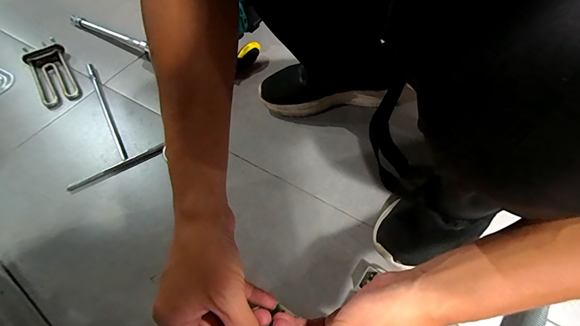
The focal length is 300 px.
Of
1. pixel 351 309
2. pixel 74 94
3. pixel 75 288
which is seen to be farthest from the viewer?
pixel 74 94

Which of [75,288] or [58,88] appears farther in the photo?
[58,88]

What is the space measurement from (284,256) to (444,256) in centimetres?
22.5

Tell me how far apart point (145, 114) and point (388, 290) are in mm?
521

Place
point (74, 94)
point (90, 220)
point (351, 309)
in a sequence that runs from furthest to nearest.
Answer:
point (74, 94) → point (90, 220) → point (351, 309)

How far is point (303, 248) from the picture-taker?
0.417m

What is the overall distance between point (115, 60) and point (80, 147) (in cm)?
23.0

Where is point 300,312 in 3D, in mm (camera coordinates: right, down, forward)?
(13, 186, 375)

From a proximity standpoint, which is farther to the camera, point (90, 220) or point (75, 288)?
point (90, 220)

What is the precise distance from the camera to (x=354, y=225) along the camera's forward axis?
17.23 inches

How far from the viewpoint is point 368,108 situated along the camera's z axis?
562 millimetres

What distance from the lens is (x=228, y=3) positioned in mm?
238

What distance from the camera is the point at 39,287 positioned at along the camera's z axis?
39.4 centimetres

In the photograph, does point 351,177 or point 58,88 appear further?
point 58,88

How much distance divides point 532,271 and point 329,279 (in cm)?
24.0

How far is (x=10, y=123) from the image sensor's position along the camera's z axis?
55.4 cm

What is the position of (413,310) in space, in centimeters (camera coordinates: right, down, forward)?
(8.5, 10.1, 20.7)

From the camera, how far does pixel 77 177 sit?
1.570 feet

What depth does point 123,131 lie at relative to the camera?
0.537 m

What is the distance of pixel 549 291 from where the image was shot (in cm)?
19.8

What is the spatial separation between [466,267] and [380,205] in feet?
0.774

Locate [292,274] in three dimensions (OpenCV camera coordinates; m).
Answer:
(0.004, 0.147, 0.399)

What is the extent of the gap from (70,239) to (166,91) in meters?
0.347
